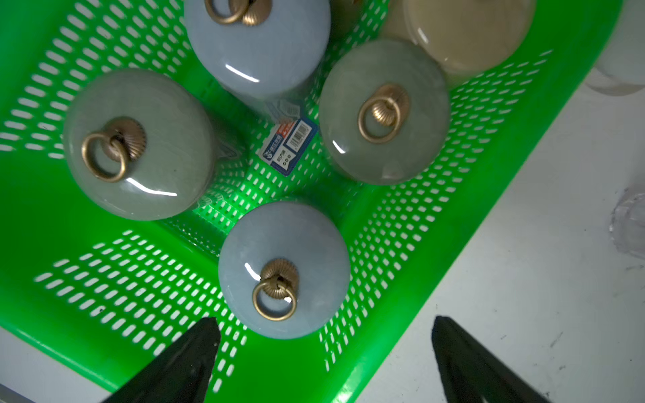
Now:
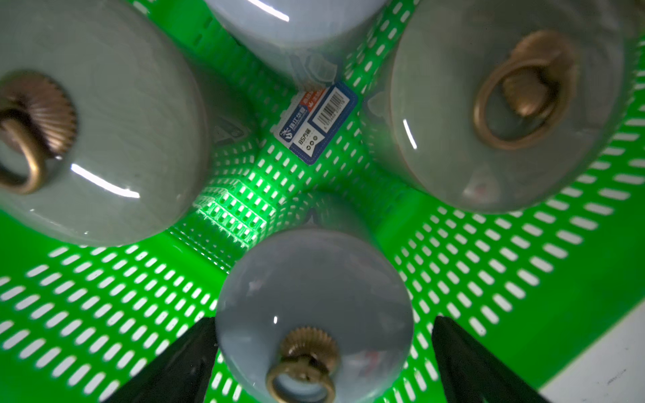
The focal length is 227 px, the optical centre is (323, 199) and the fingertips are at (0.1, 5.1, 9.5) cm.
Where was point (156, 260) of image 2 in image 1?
[167, 256]
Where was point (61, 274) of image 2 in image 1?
[102, 260]
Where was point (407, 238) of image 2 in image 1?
[362, 226]
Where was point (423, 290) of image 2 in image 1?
[364, 264]
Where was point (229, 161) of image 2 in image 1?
[224, 172]
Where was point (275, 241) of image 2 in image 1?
[259, 211]
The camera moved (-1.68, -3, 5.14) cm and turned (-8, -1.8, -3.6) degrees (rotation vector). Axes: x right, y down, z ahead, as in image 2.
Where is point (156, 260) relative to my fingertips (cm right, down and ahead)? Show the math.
Same point in image 1: (167, 256)
Lens distortion: small
Corrected for the turn = (167, 256) rotated by (8, 1.8, 3.6) degrees = (178, 213)
Shift in y = 213 - 260 = -47 px
Pixels from centre = 213 - 199 = 14 px
Depth = (focal length · move down - pixels from centre · move ahead) / shift = (227 · (-3) - 14 · 5.14) / (-47) = (-681 - 71.96) / (-47) = -752.96 / (-47) = 16.0 cm
Right of the camera ≈ -11.8 cm
Down from the camera ≈ 4.0 cm
Offset = (right, down, depth) - fingertips = (-11.8, 4.0, 16.0) - (0.1, 5.1, 9.5) = (-11.9, -1.1, 6.5) cm
Would closing now pinch that exact spot? no
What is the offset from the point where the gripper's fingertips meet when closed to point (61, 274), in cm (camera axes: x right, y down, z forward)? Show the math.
Same point in image 1: (102, 260)
Lens distortion: small
Corrected for the turn = (102, 260) rotated by (8, 1.8, 3.6) degrees = (118, 213)
Shift in y = 213 - 274 = -61 px
Pixels from centre = 213 - 199 = 14 px
Depth = (focal length · move down - pixels from centre · move ahead) / shift = (227 · (-3) - 14 · 5.14) / (-61) = (-681 - 71.96) / (-61) = -752.96 / (-61) = 12.3 cm
Right of the camera ≈ -14.3 cm
Down from the camera ≈ 3.8 cm
Offset = (right, down, depth) - fingertips = (-14.3, 3.8, 12.3) - (0.1, 5.1, 9.5) = (-14.4, -1.3, 2.8) cm
Would closing now pinch that exact spot? no
